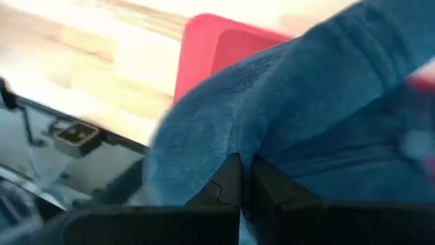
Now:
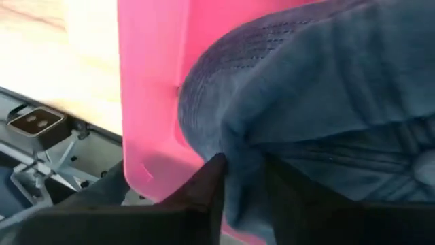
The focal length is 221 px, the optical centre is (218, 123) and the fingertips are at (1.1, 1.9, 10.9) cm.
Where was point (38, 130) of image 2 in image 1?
[80, 140]
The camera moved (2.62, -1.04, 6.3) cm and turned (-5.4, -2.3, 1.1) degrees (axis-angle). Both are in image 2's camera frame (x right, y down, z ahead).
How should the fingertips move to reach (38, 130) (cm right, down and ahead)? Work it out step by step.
In image 1: (80, 140)
Lens distortion: small
Without the rotation = (80, 140) rotated by (5.4, 2.3, -1.1) degrees = (93, 121)
Parallax in x = 93 - 38 = 55 px
Pixels from centre = 93 - 218 = -125 px
Depth = (focal length * move right - pixels from centre * move ahead) / parallax = (221 * 2.62 - (-125) * 6.3) / 55 = (579.02 - (-787.5)) / 55 = 1366.52 / 55 = 24.8 cm
Right of the camera ~ -20.5 cm
Down from the camera ~ 0.7 cm
From the fingertips = (right, down, depth) - fingertips = (-20.5, 0.7, 24.8) - (1.1, 1.9, 10.9) = (-21.6, -1.2, 13.9) cm
Would the fingertips close on that exact spot? no
